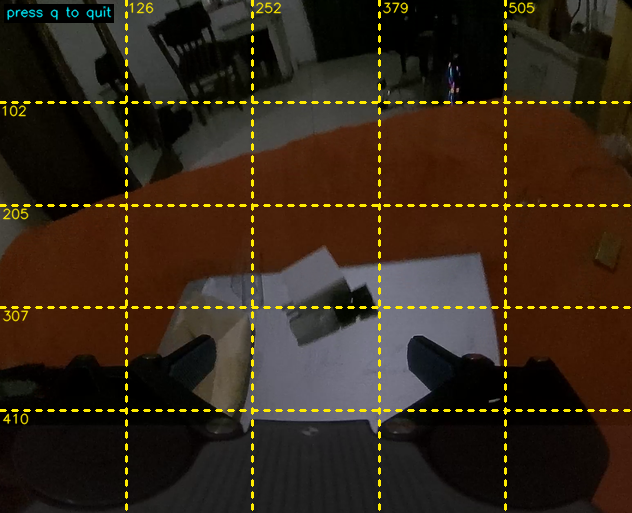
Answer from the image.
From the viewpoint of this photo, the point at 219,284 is 398 mm away.
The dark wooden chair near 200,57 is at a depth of 1818 mm.
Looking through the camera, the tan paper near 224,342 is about 293 mm away.
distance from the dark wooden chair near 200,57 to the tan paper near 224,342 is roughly 2336 mm
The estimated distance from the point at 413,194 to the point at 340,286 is 196 mm.
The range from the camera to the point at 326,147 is 536 mm.
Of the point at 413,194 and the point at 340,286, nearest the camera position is the point at 340,286.
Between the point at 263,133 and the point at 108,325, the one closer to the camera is the point at 108,325.
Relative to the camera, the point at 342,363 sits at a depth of 275 mm.
